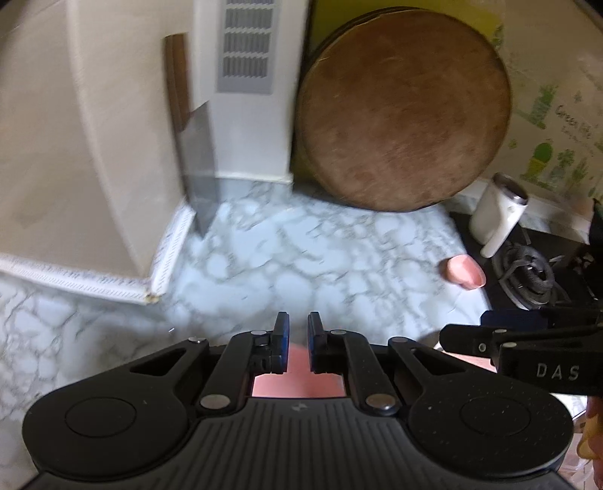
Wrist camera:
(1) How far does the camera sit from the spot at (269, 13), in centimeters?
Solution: Looks like 26.6 centimeters.
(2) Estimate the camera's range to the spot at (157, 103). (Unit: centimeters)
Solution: The spot at (157, 103) sits about 24.1 centimeters away.
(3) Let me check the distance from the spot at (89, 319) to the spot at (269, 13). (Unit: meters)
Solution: They're about 0.473 meters apart.
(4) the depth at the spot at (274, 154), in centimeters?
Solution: Around 43.1 centimeters.
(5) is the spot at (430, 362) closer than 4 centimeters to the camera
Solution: No
